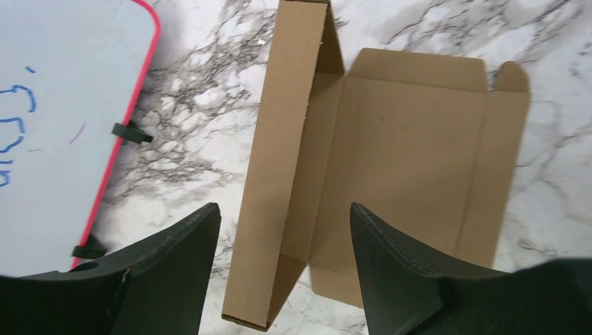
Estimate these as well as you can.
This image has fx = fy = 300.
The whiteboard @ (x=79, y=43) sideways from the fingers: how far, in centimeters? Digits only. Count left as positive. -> 20.7
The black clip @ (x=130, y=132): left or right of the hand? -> left
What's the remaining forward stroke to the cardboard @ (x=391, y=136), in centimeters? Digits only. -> 12.8
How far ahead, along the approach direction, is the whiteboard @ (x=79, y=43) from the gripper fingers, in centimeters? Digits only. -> 20.5
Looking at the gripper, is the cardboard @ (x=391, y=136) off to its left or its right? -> right
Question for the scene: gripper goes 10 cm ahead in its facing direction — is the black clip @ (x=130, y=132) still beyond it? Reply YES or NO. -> YES
